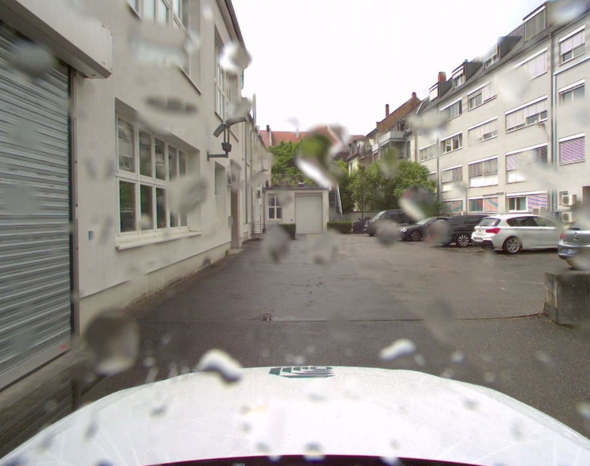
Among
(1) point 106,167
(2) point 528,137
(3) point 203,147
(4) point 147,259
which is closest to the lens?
(1) point 106,167

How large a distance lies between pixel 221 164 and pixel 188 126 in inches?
153

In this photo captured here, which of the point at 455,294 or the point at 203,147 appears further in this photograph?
the point at 203,147

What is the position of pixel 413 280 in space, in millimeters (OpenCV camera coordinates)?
(2570, 1009, 8496)

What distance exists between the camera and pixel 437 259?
12.4 metres

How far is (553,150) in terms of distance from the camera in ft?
80.4

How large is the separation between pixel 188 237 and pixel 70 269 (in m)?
4.54

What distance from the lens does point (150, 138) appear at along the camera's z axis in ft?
27.6

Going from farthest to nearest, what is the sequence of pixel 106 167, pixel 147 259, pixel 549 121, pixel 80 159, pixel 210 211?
pixel 549 121
pixel 210 211
pixel 147 259
pixel 106 167
pixel 80 159

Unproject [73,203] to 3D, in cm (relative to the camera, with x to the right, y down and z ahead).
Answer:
(-262, -35, 457)

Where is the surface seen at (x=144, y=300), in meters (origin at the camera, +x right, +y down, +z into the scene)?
(-2.50, 1.10, 6.48)

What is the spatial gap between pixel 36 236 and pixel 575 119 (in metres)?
27.6

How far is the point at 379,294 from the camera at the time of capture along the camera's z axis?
6.76 meters

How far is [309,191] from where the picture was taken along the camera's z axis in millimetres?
34285

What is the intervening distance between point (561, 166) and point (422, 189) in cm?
1394

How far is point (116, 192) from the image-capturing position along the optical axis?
216 inches

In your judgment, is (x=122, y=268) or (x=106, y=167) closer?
(x=106, y=167)

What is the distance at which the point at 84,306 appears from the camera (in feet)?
15.7

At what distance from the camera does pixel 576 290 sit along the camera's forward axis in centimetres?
492

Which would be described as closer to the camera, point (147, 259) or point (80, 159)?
point (80, 159)

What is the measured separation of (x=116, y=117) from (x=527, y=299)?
284 inches

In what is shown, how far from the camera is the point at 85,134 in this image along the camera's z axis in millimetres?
4733

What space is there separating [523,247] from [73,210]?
1563 cm
